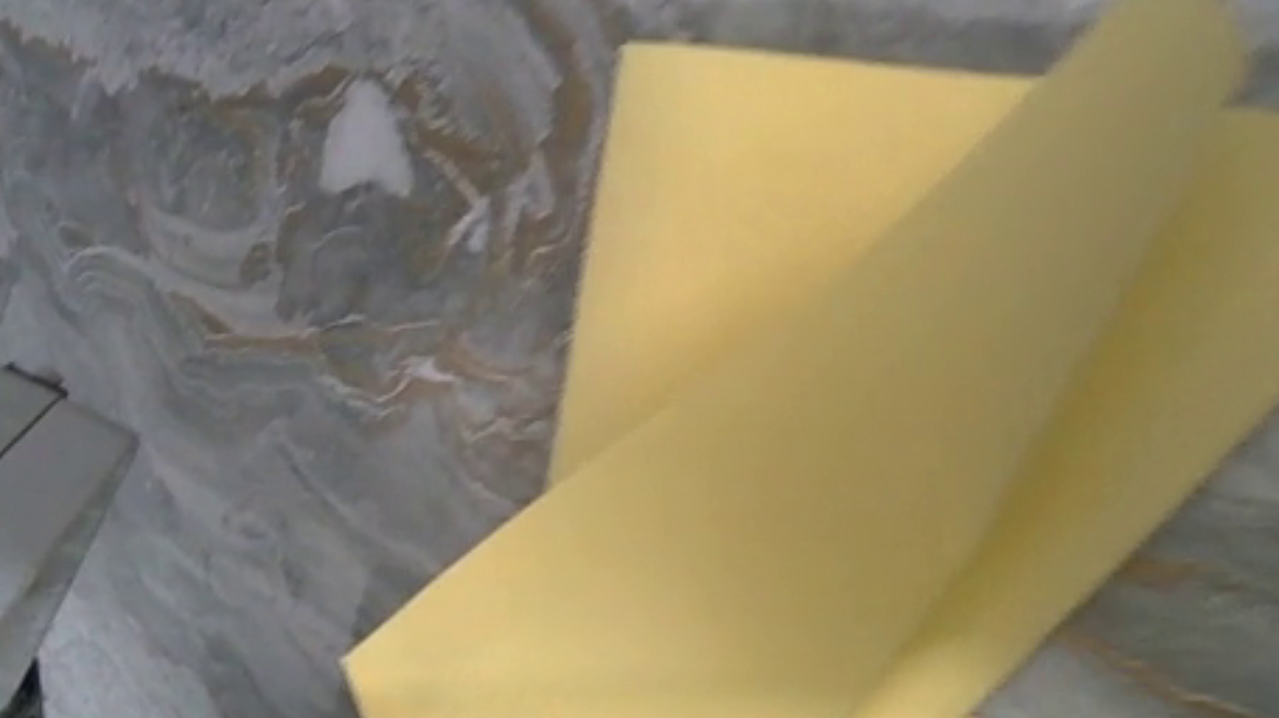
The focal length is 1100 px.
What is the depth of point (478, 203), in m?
0.15
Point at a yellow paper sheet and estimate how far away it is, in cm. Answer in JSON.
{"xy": [862, 267], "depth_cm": 11.1}
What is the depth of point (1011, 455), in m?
0.11
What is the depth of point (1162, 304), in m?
0.10
